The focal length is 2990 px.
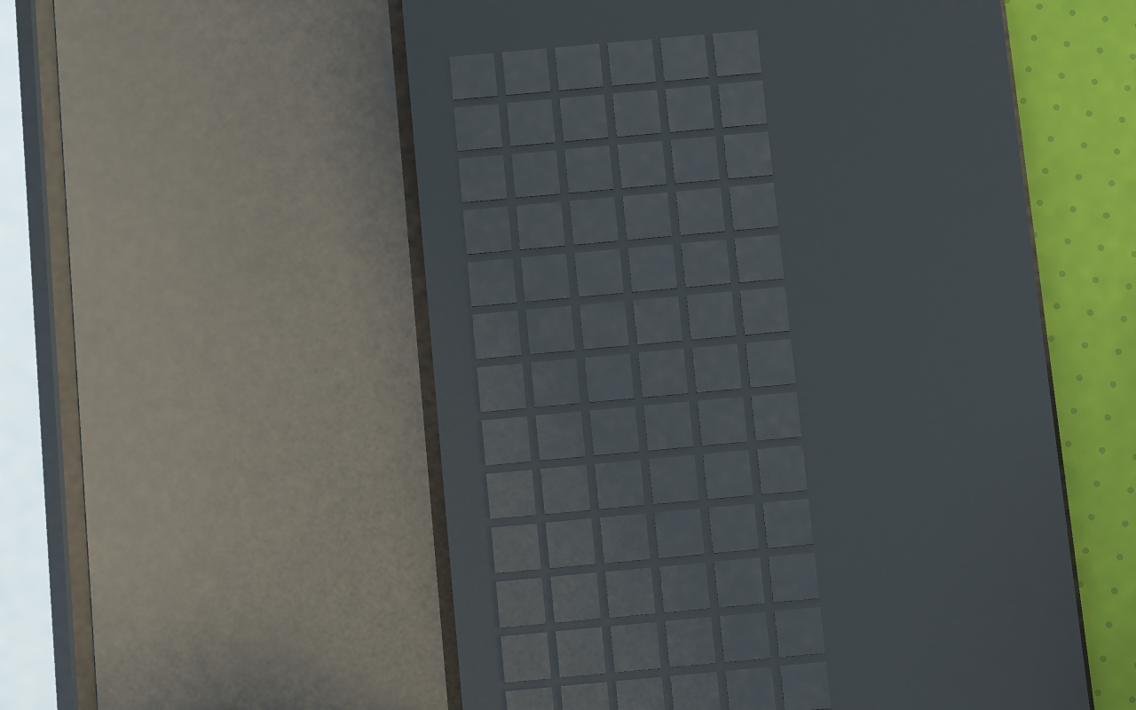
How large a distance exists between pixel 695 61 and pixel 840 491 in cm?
16.3

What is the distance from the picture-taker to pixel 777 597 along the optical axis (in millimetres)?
1036

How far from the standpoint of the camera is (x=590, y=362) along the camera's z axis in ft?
3.449

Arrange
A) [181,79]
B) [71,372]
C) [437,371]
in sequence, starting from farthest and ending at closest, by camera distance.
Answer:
[437,371], [181,79], [71,372]

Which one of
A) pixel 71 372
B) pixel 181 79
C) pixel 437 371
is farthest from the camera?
pixel 437 371

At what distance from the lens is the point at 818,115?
42.14 inches

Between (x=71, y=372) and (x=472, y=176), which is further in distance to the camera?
(x=472, y=176)

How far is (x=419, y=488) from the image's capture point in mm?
1029

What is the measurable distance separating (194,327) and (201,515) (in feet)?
0.197

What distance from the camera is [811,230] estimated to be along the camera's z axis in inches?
41.82

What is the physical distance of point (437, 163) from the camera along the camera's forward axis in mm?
1066

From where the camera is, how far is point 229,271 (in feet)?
3.146

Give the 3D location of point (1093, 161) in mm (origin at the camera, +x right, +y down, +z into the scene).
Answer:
(190, -70, 1080)

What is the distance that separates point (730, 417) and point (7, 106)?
1.010m

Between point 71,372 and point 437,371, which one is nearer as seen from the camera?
point 71,372

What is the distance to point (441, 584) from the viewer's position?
1.031 meters

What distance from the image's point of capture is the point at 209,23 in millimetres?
974

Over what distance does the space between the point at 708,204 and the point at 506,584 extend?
0.153 metres

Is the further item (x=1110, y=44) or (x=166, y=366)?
(x=1110, y=44)

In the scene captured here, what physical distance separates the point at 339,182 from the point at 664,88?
0.129 metres

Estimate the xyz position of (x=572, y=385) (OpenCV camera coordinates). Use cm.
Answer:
(0.2, 1.1, 105.0)

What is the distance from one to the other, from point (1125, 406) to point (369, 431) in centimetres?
27.0

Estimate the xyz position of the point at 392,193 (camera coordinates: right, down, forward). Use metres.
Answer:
(-0.061, -0.057, 1.049)
